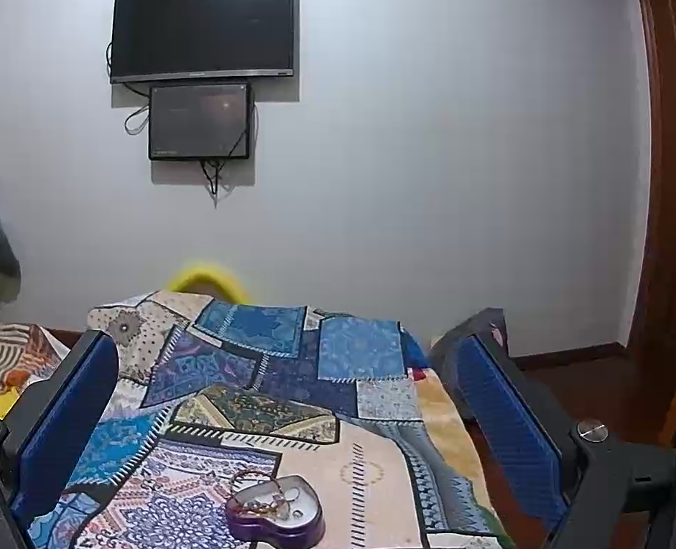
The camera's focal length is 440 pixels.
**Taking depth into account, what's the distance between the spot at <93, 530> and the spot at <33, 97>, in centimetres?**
Around 184 centimeters.

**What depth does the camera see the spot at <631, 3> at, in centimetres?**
Around 159 centimeters.

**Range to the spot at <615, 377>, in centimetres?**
Around 187 centimeters.

